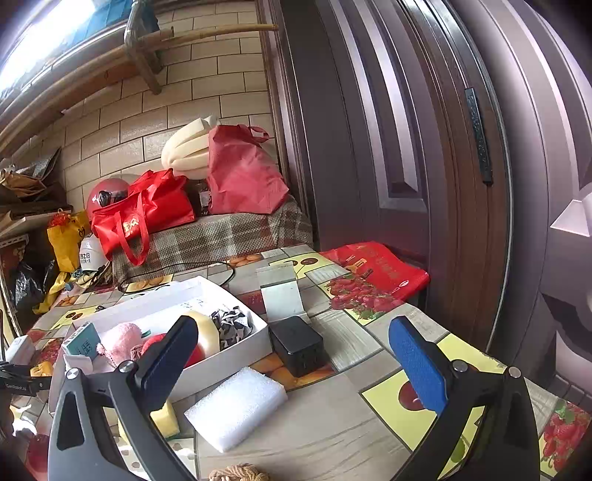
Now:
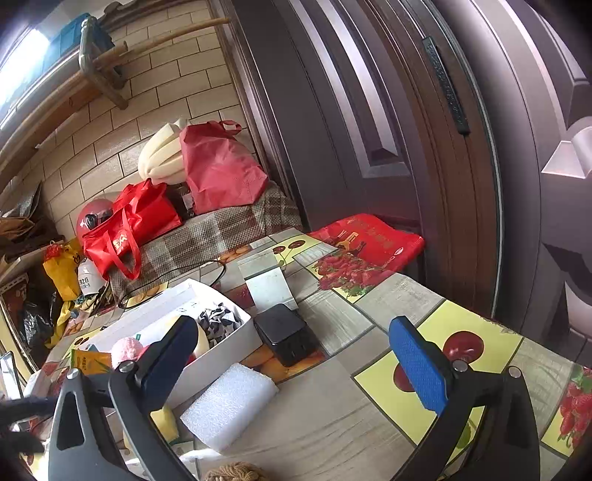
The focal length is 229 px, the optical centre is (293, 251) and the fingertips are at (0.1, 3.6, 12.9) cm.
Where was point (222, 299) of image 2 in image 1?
[236, 302]
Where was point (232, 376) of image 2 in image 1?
[242, 379]
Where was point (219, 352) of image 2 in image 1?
[231, 354]
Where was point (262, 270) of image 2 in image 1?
[279, 281]
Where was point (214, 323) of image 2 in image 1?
[226, 324]
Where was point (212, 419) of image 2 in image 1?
[219, 419]
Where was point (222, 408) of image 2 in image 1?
[229, 409]
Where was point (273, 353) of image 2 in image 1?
[283, 363]
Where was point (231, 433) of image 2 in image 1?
[237, 434]
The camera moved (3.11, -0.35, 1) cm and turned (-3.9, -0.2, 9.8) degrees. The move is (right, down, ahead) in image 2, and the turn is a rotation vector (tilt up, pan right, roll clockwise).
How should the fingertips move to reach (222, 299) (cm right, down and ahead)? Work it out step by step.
Match in image 1: (236, 302)
Lens distortion: too large to triangulate
Depth by eye: about 31.3 cm
Right of the camera: about -10.2 cm
Down from the camera: about 6.9 cm
From the fingertips = (right, down, depth) - fingertips = (-10.2, 6.9, 31.3) - (0.1, 3.6, 12.9) = (-10.3, 3.3, 18.4) cm
Between the fingers? no
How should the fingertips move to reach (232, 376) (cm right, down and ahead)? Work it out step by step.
Match in image 1: (242, 379)
Lens distortion: too large to triangulate
Depth by eye: about 18.9 cm
Right of the camera: about -5.8 cm
Down from the camera: about 11.9 cm
From the fingertips = (right, down, depth) - fingertips = (-5.8, 11.9, 18.9) - (0.1, 3.6, 12.9) = (-5.9, 8.3, 6.0) cm
Between the fingers? no
